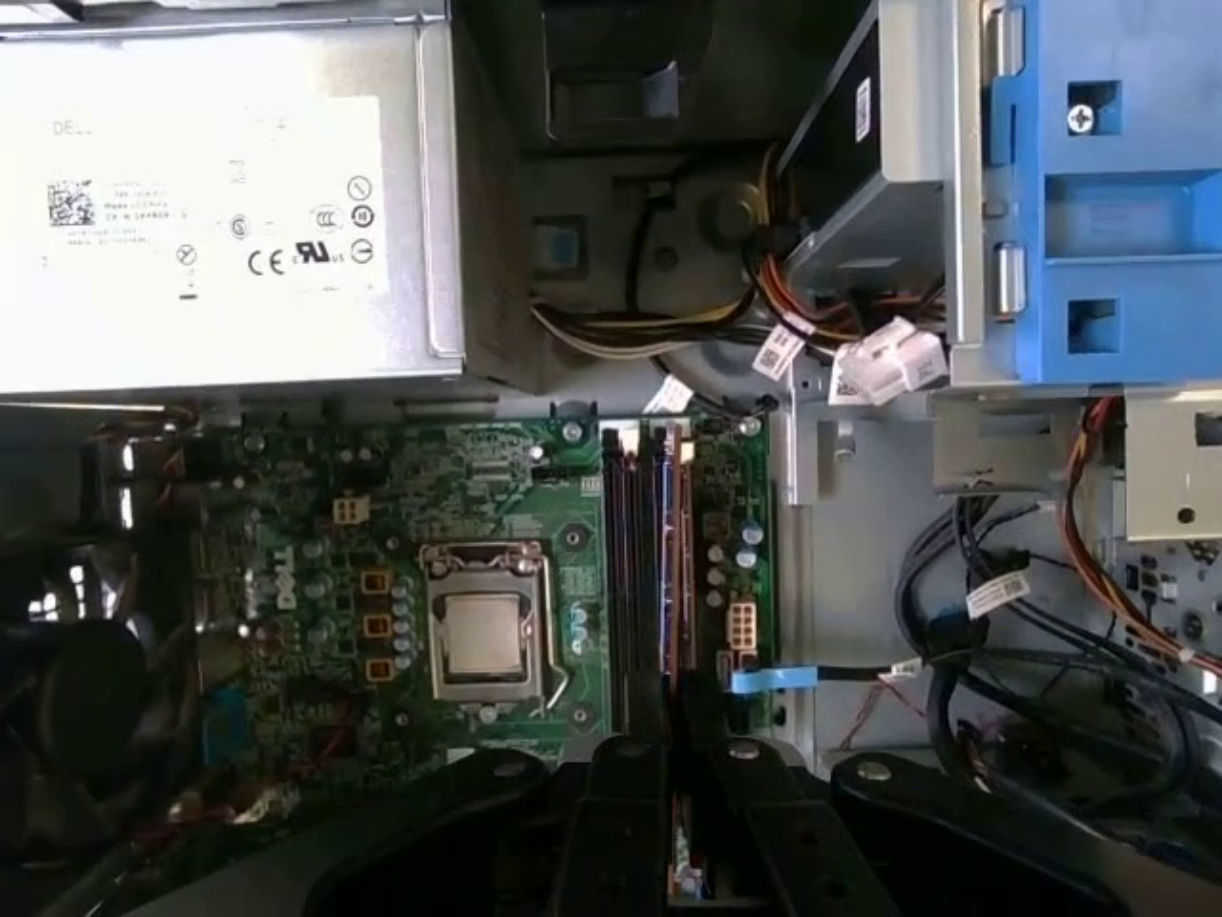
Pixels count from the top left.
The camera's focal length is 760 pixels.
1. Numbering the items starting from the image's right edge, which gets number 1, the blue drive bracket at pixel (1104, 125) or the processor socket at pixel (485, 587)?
the blue drive bracket
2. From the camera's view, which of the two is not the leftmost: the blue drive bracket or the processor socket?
the blue drive bracket
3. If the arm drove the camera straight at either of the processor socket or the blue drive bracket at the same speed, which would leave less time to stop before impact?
the blue drive bracket
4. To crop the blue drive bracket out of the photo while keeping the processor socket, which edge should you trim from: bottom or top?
top
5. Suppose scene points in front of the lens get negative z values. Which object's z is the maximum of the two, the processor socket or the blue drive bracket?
the blue drive bracket
